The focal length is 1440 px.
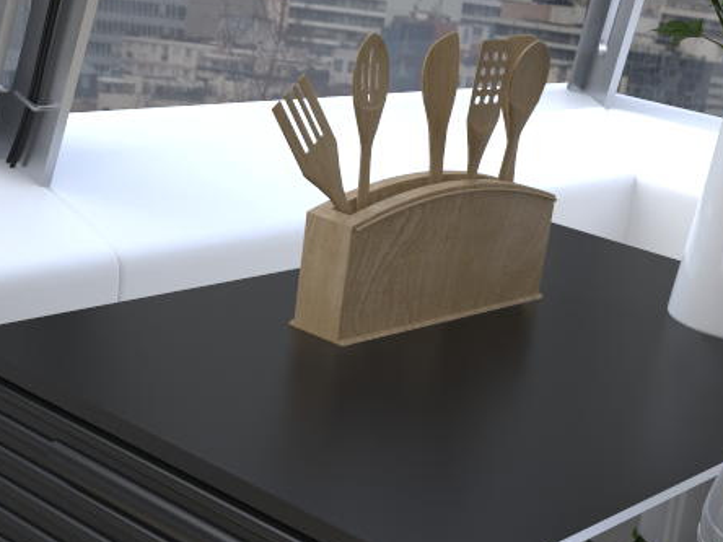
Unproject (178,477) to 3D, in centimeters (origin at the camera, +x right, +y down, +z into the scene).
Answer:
(-15, 17, 117)

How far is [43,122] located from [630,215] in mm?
1755

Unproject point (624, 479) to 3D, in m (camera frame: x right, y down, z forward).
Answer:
(0.22, 0.18, 1.21)

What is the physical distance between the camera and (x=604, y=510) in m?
1.14

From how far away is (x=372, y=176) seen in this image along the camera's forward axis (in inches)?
123

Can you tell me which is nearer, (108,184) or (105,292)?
(105,292)

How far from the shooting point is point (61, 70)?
8.09ft

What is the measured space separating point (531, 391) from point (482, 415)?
10cm

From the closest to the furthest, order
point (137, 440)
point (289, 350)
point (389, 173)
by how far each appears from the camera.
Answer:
point (137, 440) < point (289, 350) < point (389, 173)

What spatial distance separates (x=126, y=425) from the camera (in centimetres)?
119

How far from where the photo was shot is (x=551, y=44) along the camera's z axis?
4141 mm

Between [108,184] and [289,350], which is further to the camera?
[108,184]

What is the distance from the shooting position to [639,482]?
1.20 meters

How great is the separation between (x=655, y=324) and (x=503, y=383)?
329 mm

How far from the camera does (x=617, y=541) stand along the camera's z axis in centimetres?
108

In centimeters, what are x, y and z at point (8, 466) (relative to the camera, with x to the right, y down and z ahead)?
(-33, 18, 133)

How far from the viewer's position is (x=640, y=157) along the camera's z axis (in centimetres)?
382

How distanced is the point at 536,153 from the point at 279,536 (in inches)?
102

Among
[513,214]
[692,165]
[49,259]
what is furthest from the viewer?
[692,165]

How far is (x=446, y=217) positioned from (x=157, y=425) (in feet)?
1.53

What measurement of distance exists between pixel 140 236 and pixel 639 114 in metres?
1.94

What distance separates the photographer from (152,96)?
3.09 m

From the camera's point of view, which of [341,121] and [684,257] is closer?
[684,257]
